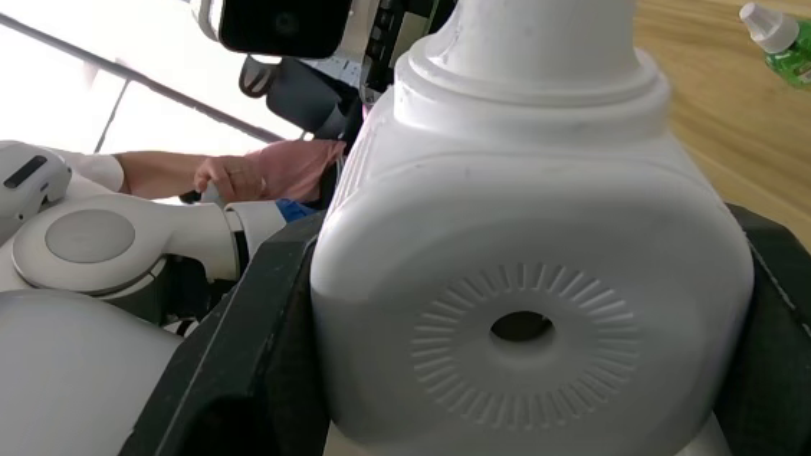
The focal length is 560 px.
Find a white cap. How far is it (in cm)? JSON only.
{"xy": [774, 30], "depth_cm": 42.5}
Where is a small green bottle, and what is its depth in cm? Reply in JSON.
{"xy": [803, 52], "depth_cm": 43.3}
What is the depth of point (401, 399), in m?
0.075
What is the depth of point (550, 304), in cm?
6.9
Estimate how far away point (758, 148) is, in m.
0.464
